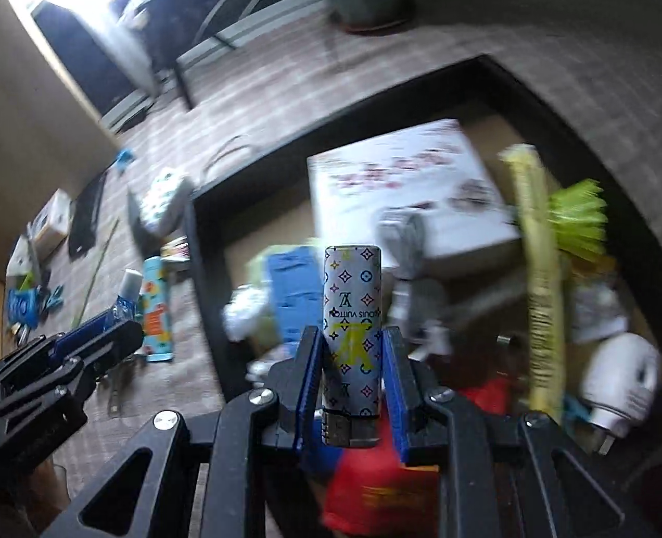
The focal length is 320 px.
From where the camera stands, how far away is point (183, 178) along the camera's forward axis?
1.033ft

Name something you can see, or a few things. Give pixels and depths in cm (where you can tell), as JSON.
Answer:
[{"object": "white plug", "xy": [620, 383]}, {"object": "yellow brush", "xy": [537, 269], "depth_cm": 17.8}, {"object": "red packet", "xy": [377, 493], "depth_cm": 15.2}, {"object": "white patterned lighter", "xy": [353, 315], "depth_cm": 11.5}, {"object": "white carton", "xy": [402, 186], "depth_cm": 21.2}]

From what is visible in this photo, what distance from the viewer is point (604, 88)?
0.773 feet

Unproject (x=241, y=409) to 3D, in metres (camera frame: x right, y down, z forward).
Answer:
(-0.023, 0.036, 0.075)

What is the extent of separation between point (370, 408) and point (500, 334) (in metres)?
0.138

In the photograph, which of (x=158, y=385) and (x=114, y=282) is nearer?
(x=158, y=385)

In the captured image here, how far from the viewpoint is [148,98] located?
0.466 meters

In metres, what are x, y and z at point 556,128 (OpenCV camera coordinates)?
(0.181, -0.111, 0.193)

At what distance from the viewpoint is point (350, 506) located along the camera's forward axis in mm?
156

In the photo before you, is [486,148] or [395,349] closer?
[395,349]

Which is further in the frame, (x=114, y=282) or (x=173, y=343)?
(x=114, y=282)

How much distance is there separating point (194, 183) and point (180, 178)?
28 millimetres

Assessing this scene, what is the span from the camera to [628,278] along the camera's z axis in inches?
6.90

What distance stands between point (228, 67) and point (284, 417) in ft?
1.709

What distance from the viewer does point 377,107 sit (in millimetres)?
256

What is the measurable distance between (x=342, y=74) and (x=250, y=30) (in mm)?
272

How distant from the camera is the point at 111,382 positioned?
11.24 inches

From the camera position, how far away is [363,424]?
0.108m
